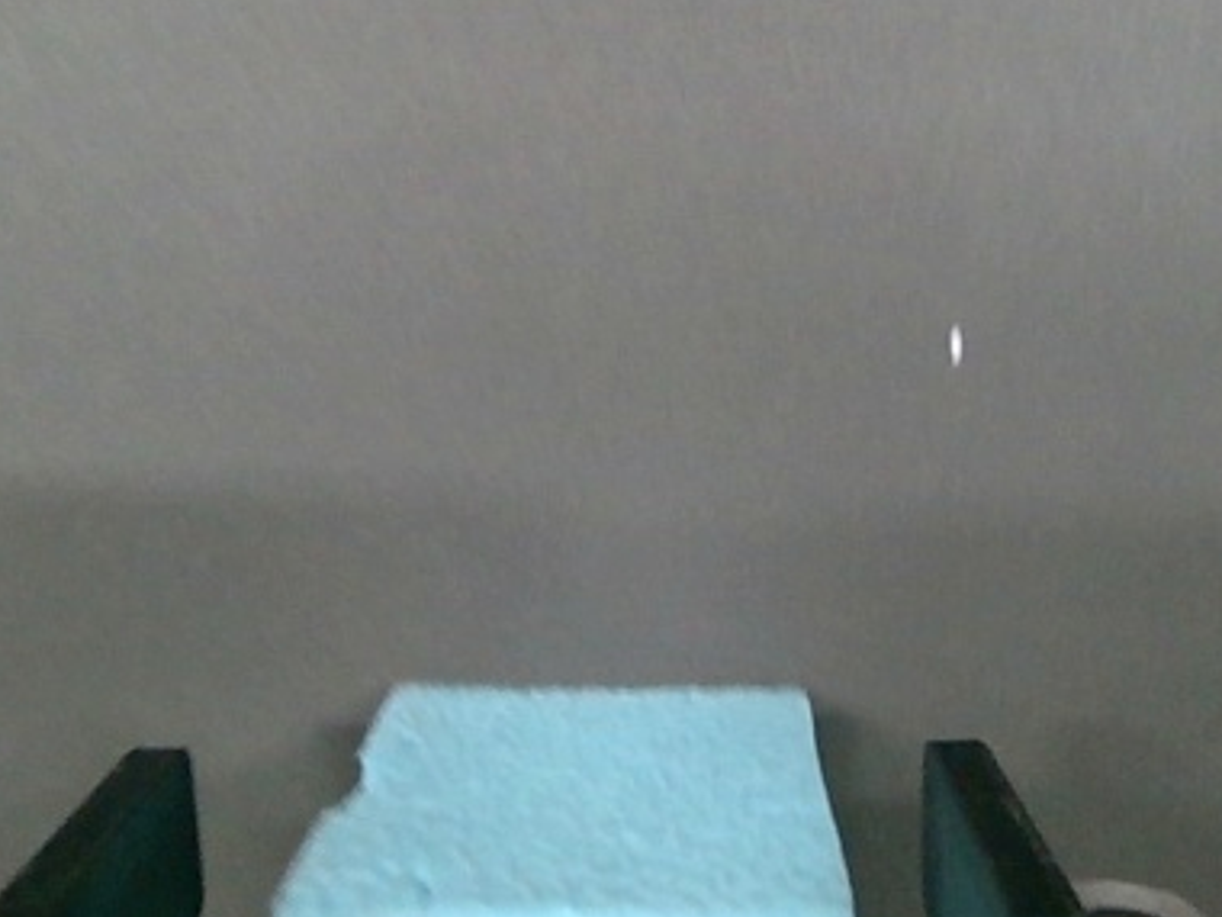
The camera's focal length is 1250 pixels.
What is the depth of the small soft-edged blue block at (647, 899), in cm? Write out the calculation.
Actual size ≈ 6.1 cm
Edge pixels: (278, 899), (850, 899)
Size in pixels = 850 - 278 = 572 px
Depth = focal length · actual size / size in pixels = 1250 · 6.1 / 572 = 13.3 cm
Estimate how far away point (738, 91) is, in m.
0.165
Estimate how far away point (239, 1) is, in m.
0.167
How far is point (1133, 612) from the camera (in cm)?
17.0
